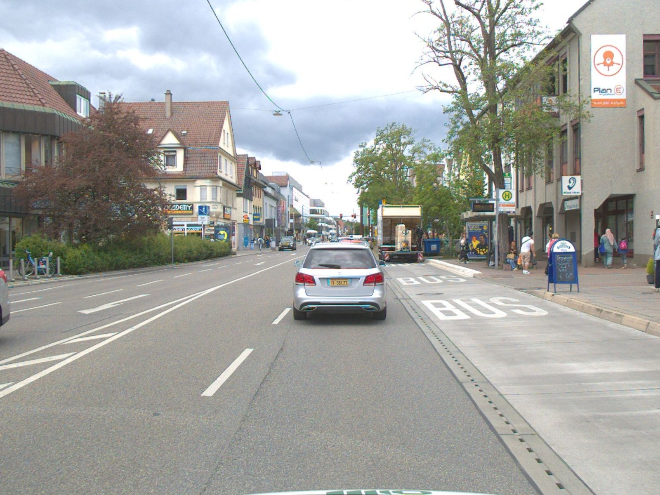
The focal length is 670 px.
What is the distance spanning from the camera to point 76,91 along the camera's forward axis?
42.6m

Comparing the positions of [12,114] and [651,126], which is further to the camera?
[12,114]

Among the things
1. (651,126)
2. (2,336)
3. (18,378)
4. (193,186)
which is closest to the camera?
(18,378)

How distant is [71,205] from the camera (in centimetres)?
3186

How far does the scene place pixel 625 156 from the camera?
28.8m

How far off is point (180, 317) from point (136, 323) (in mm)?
1082

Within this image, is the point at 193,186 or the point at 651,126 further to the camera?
the point at 193,186

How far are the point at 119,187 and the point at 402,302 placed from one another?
824 inches

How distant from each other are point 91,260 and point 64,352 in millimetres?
23334

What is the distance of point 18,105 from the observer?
36.0m

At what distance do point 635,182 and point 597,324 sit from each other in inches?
791

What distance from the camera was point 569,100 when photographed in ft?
91.7

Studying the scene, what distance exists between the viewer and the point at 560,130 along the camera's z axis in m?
28.0

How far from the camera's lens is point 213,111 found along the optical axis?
232 feet

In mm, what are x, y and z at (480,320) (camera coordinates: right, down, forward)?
(2848, 1308, 12512)

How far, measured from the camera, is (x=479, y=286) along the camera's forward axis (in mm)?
20166

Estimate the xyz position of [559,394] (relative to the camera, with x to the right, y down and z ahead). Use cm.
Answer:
(227, 139, 655)

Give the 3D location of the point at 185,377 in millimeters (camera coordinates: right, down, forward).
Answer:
(-1644, 1407, 7622)

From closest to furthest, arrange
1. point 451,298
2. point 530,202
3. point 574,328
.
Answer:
point 574,328, point 451,298, point 530,202

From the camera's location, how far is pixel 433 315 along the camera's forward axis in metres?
13.5

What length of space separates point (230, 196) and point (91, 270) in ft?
139

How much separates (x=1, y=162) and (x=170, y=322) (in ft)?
90.8

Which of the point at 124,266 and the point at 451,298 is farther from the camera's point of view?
the point at 124,266
